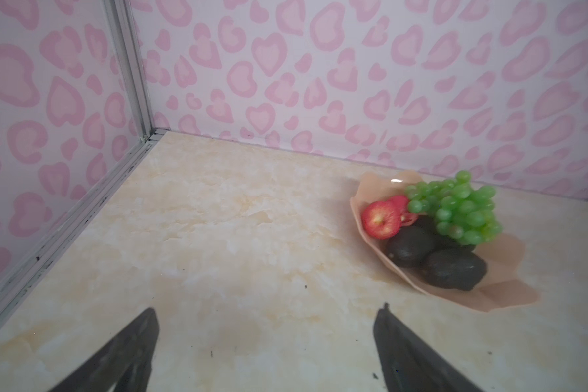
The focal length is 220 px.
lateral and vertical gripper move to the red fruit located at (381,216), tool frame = 18.3 cm right, 9.3 cm down
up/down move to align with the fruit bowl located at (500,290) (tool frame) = 15.2 cm down
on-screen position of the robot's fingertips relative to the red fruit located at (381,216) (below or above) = below
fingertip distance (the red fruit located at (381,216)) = 30.6 cm
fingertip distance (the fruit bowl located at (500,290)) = 38.1 cm
